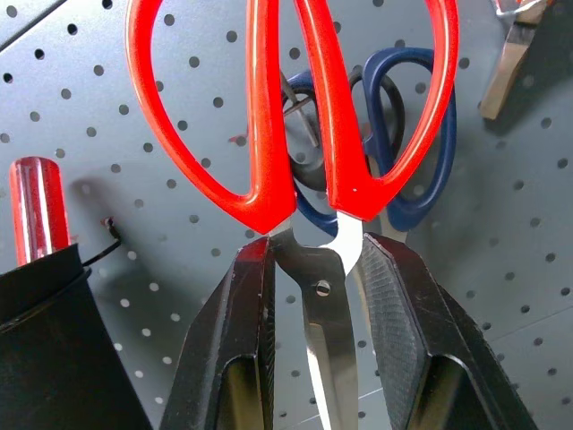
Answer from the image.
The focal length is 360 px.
depth from camera for the surface at x=490, y=67
Measure in centimetres.

19.5 cm

Which is at a greater distance from the camera, the surface at x=355, y=192 or the surface at x=218, y=153?

The surface at x=218, y=153

What is the depth value of the surface at x=334, y=242? Measure in centimetres.

10.2 cm

How far away does the surface at x=99, y=111 sit from the point where this was shot? Measure in centimetres.

22.0 cm

Say the depth of the surface at x=127, y=140. Measure in centimetres.

22.3 cm

Camera-to-surface at x=334, y=105 range? Measure in centimetres.

9.0 cm

